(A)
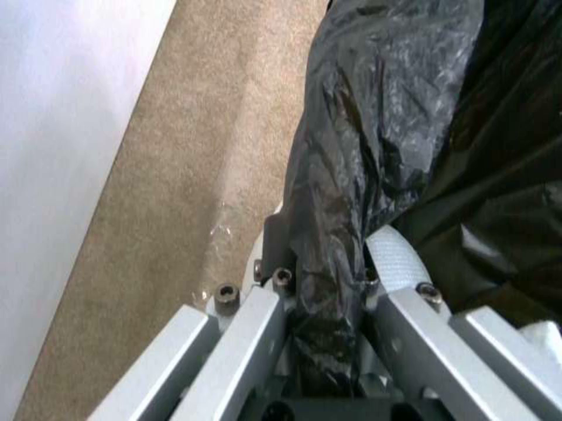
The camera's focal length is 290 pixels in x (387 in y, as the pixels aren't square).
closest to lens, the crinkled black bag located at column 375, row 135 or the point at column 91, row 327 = The crinkled black bag located at column 375, row 135
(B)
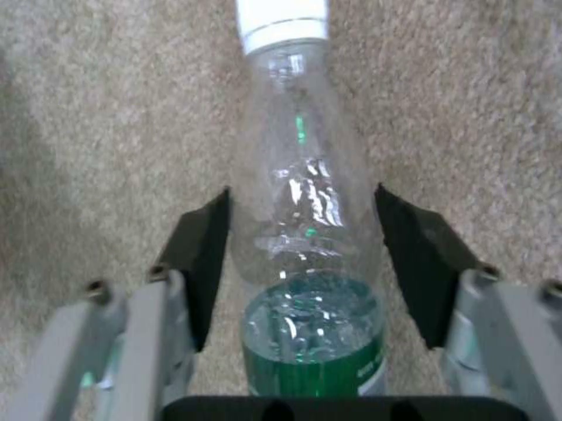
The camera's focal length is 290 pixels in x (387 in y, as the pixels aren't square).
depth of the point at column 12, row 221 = 195 mm
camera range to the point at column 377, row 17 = 118 mm
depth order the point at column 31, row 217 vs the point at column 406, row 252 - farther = The point at column 31, row 217
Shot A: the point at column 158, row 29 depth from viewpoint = 433 mm
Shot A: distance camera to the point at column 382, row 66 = 99 mm
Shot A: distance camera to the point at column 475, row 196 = 199 mm
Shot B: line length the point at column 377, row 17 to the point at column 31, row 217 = 230 mm
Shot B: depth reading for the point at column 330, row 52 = 125 mm
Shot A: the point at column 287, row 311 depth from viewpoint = 95 mm
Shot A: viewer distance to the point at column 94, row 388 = 313 mm
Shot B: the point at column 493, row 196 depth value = 121 mm
